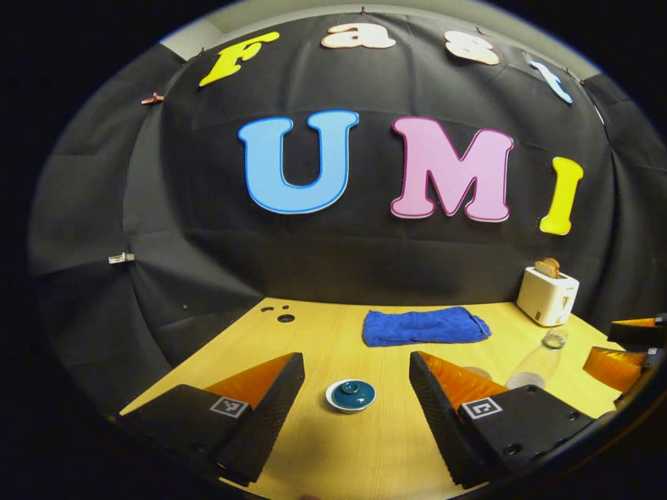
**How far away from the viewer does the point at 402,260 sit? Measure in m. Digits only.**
0.616

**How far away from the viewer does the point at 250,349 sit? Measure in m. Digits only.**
0.487

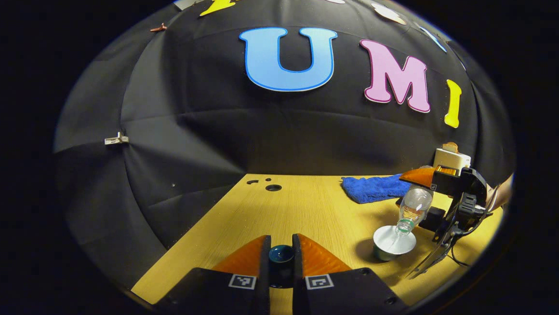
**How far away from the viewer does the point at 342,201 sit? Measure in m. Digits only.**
0.419

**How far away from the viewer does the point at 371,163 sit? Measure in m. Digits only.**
0.551

